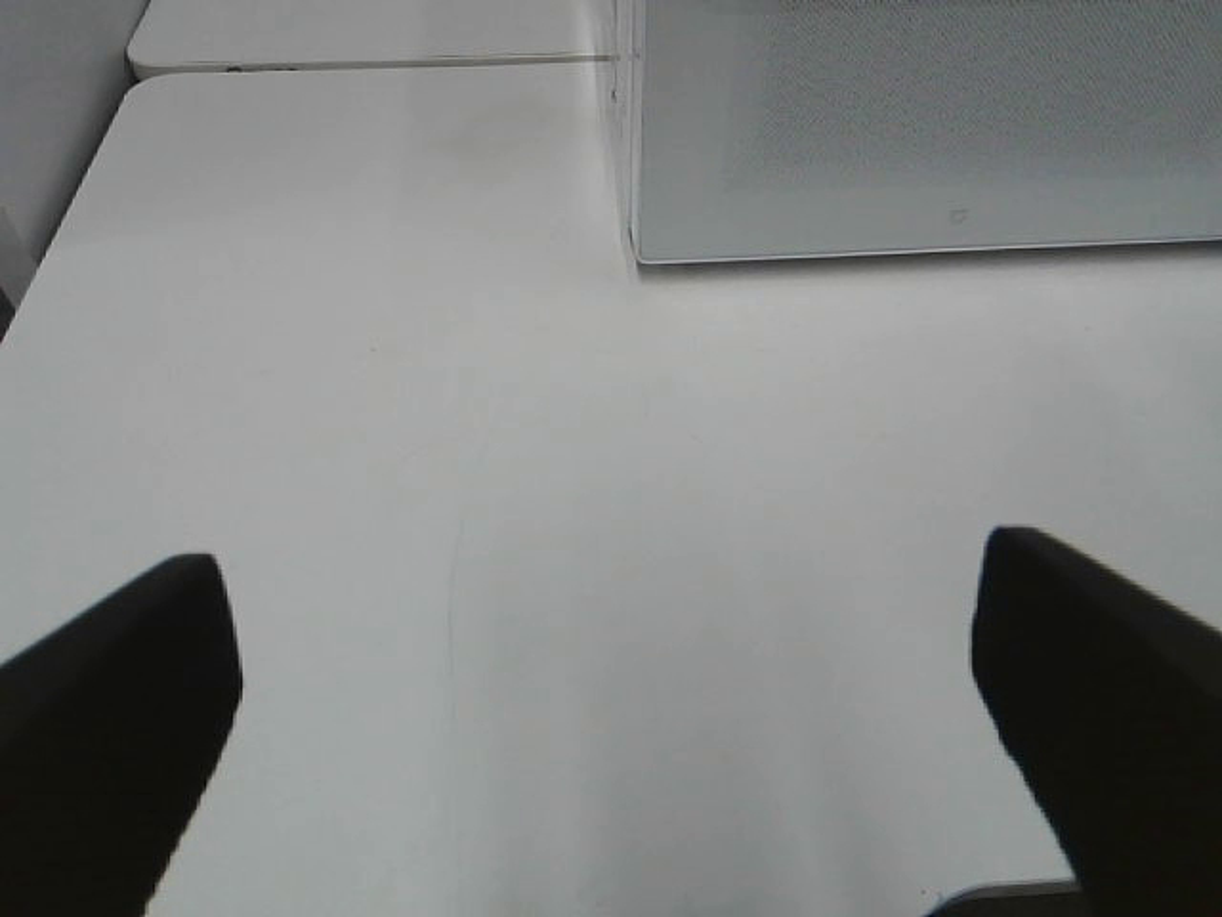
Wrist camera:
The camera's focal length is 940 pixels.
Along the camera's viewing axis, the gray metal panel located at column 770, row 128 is 0.462 m out.
